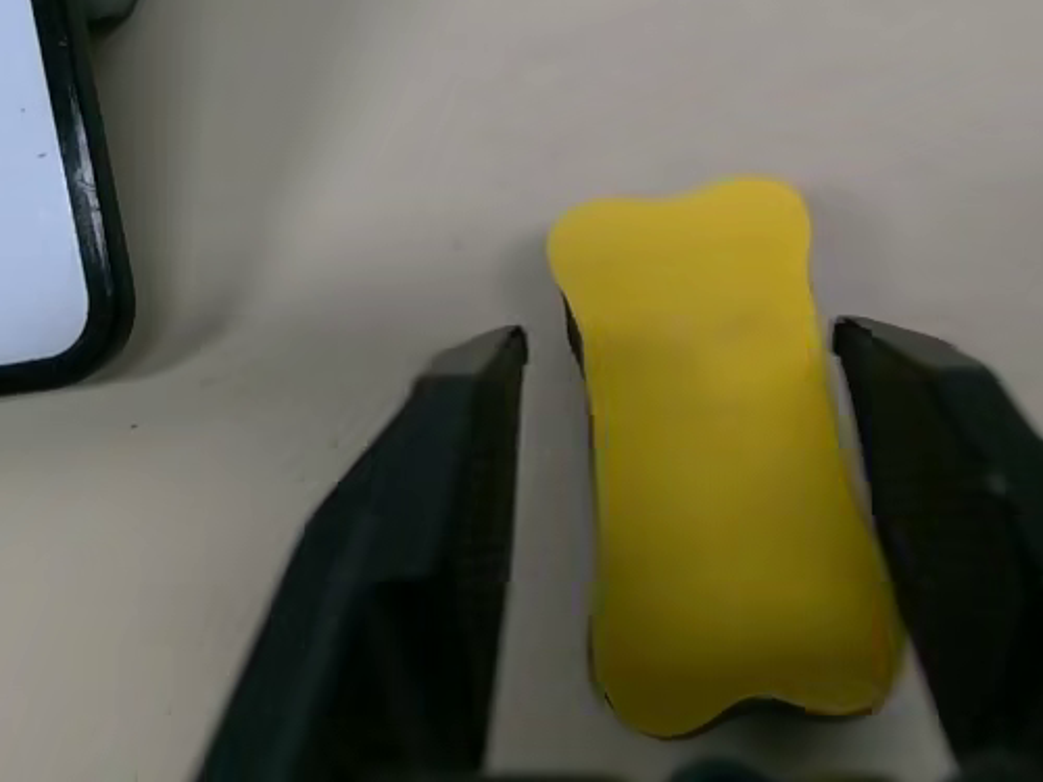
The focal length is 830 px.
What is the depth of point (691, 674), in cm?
8.7
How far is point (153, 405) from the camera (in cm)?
12.7
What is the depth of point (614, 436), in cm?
10.1
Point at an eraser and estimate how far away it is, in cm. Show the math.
Pixel: (724, 449)
Endpoints: (689, 192), (754, 701)
Size in the image = sqrt((754 - 689)**2 + (701 - 192)**2) = 513 px
Real size ~ 6.6 cm
Depth = focal length * real size / size in the image = 830 * 6.6 / 513 = 10.7 cm
